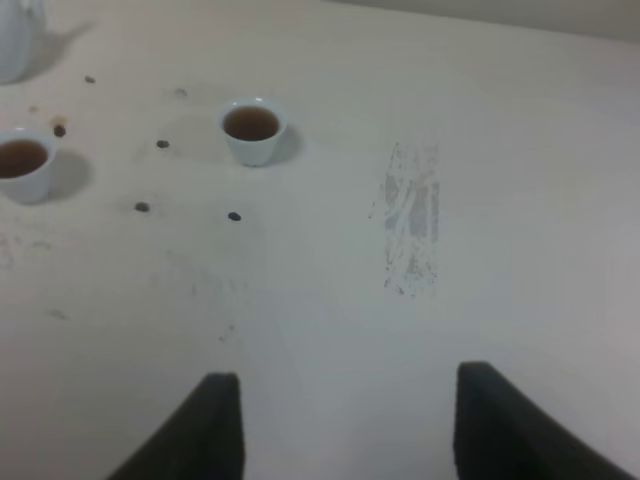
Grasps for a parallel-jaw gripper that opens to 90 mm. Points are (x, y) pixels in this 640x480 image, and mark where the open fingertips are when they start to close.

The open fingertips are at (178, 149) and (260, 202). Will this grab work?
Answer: No

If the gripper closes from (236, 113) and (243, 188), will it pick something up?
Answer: Yes

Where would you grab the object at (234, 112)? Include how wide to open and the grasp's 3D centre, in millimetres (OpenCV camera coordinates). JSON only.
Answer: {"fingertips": [[205, 149], [302, 145]], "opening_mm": 78, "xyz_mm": [-51, -78, 487]}

